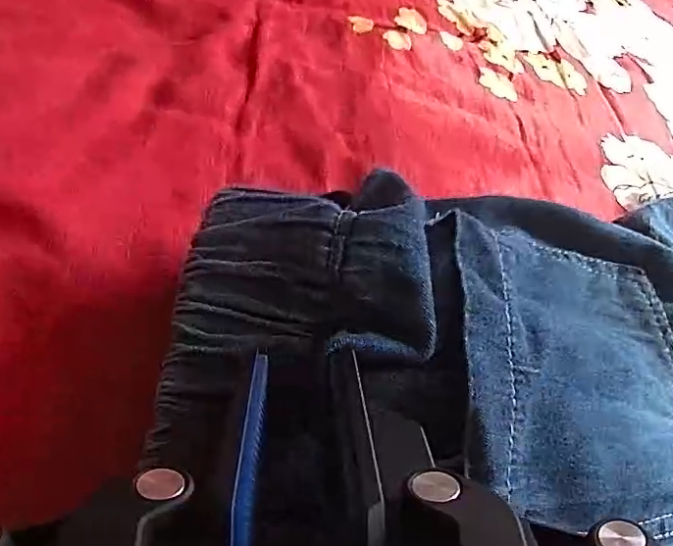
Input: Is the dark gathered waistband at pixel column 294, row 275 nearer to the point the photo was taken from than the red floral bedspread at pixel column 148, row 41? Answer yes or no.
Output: yes
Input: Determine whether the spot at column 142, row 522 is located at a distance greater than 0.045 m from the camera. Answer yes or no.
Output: yes
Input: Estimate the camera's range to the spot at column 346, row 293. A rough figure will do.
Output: Approximately 13 cm.
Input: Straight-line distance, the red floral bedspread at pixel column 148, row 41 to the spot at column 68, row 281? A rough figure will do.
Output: About 12 cm apart.
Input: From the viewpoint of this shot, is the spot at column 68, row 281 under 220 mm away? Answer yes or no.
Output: yes
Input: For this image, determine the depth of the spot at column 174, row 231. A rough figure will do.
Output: Estimated at 18 cm.
